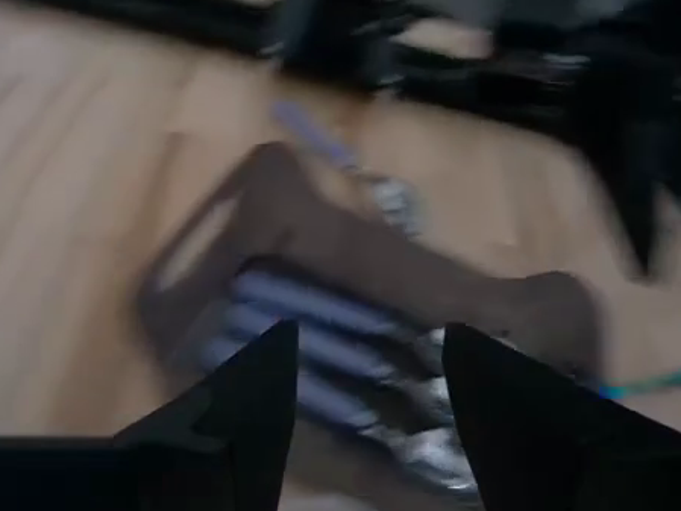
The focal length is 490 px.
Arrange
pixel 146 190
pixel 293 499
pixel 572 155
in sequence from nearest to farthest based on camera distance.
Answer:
pixel 293 499
pixel 146 190
pixel 572 155

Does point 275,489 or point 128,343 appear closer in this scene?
point 275,489

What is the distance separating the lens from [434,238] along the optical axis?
352mm

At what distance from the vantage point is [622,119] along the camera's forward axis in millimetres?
182

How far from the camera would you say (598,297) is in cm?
36.1

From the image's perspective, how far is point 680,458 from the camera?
45 mm

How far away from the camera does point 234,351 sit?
25.3 cm

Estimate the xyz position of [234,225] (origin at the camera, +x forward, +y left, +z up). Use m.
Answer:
(0.287, 0.062, 0.018)

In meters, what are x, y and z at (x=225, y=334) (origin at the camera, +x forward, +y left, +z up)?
(0.257, 0.061, -0.042)

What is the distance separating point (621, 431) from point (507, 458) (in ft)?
0.069

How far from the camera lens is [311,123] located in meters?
0.394

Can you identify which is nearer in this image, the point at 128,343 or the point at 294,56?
the point at 128,343

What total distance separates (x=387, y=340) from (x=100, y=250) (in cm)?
17.0

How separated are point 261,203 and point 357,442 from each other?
0.139m

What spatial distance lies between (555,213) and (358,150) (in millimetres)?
172

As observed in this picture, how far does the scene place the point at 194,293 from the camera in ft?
0.889

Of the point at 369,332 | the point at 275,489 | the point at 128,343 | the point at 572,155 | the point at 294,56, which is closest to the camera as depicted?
the point at 275,489

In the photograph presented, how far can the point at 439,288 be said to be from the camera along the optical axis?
1.042 feet

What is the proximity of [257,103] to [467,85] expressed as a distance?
20.1cm

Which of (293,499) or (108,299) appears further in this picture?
(108,299)

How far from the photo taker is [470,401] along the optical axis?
0.090 metres

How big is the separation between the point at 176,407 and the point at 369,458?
0.648 feet

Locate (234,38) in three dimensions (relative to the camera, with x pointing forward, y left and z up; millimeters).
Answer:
(431, 93, 190)
